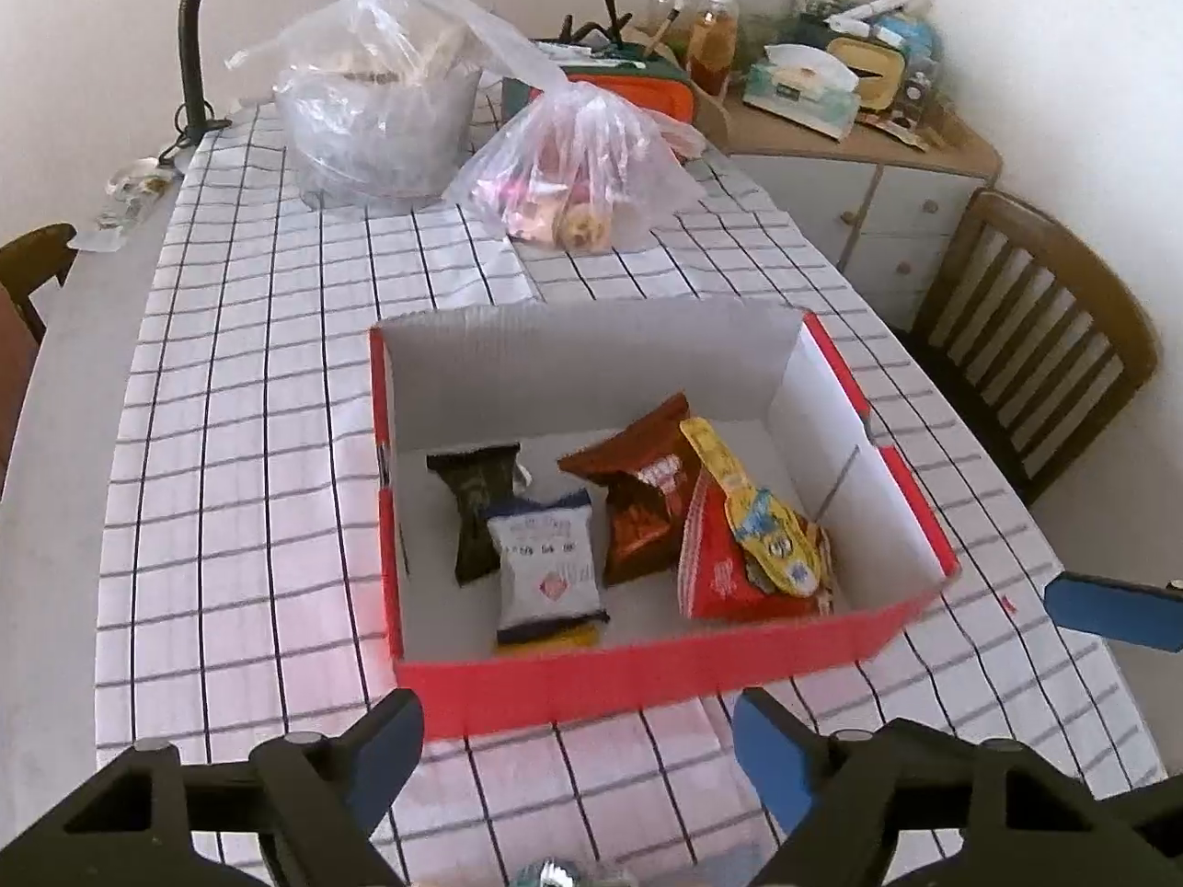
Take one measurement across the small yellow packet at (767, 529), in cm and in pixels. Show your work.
Physical size ≈ 12.0 cm
Opposite edges: (680, 429), (818, 588)
Apparent size = √((818 - 680)² + (588 - 429)²) = 211 px
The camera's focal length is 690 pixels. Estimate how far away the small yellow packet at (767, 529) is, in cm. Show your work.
Distance from the camera = focal length × physical size / apparent size = 690 × 12.0 / 211 = 39.2 cm
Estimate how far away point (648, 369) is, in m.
0.433
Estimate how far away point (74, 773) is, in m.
0.290
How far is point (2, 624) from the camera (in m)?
0.328
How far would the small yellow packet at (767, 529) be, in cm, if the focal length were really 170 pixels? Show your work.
Distance from the camera = focal length × physical size / apparent size = 170 × 12.0 / 211 = 9.7 cm
